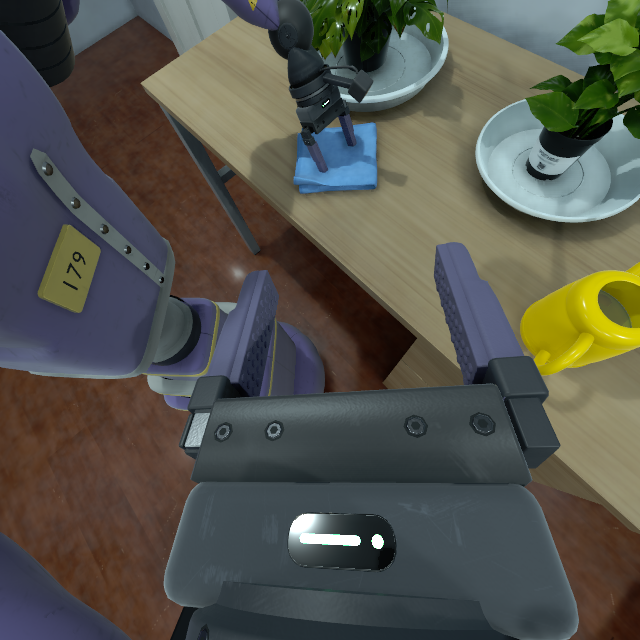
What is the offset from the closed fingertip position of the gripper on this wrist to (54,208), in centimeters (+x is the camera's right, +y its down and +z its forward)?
(-21.5, -6.5, 9.9)

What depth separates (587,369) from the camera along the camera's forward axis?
0.408 meters

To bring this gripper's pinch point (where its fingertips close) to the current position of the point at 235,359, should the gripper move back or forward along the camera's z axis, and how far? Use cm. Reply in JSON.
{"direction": "back", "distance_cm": 2.9}

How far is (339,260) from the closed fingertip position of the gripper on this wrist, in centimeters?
38.3

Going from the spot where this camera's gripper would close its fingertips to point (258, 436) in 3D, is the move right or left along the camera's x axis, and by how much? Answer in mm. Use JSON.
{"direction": "left", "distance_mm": 27}

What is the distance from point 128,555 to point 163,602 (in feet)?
0.660

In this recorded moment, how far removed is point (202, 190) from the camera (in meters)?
1.566

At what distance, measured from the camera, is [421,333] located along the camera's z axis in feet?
1.471

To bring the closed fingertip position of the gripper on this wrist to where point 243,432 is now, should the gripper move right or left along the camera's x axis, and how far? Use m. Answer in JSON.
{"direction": "left", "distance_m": 0.031}

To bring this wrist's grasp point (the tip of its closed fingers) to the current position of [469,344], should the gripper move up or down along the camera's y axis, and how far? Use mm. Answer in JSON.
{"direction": "down", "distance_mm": 27}

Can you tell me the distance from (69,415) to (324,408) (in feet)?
5.367

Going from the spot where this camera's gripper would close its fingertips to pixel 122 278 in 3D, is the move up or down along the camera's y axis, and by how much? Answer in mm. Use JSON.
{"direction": "up", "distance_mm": 23}

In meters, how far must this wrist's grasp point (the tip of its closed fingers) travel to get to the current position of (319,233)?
0.417

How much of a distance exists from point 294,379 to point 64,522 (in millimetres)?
1054

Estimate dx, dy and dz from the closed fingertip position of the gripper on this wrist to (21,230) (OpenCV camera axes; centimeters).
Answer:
(-21.2, -3.9, 7.1)

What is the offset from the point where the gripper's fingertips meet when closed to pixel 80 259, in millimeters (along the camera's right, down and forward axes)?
(-215, -31, 124)

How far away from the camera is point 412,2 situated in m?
0.467

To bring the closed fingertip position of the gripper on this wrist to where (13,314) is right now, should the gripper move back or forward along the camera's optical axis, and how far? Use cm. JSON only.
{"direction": "forward", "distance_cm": 7.5}

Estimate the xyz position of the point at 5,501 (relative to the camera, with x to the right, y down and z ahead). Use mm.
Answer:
(-1240, 716, 1175)

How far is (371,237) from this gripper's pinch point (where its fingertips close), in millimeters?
407
